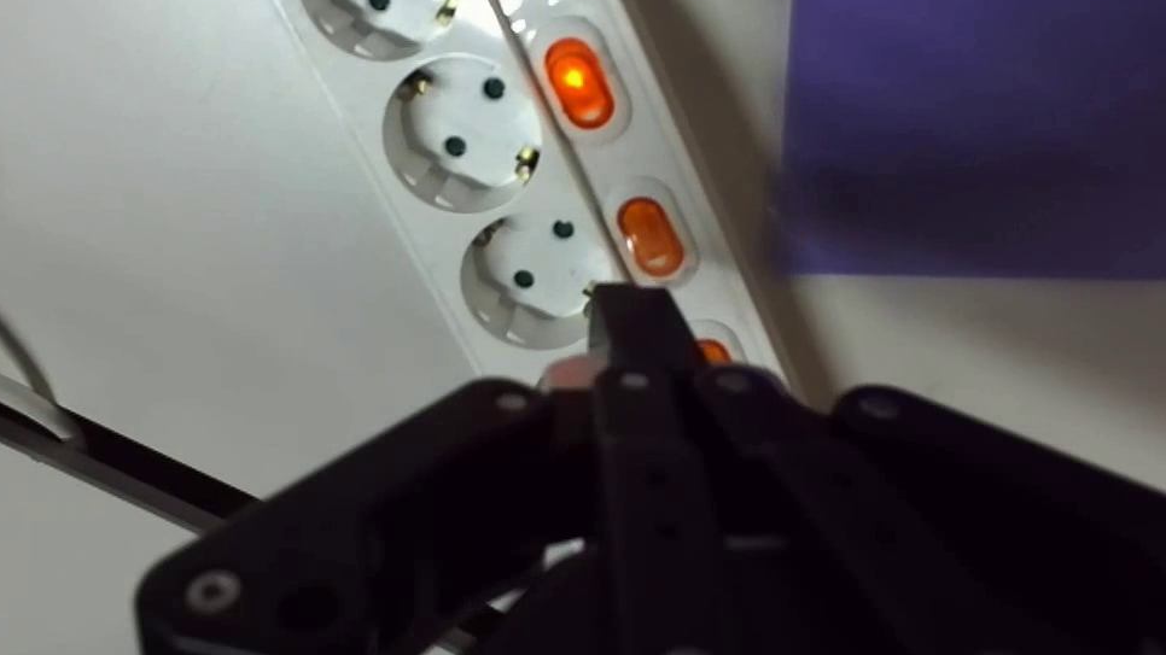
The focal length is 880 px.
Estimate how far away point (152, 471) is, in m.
0.34
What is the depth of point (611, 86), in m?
0.21
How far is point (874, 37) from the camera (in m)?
0.23
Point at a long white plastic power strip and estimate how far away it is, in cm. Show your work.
Location: (517, 185)
Edges: (359, 153), (624, 8)
Apparent size = sqrt((624 - 359)^2 + (153 - 8)^2) = 302 px
Actual size: about 7.2 cm
Distance from the camera = focal length * actual size / apparent size = 880 * 7.2 / 302 = 21.0 cm
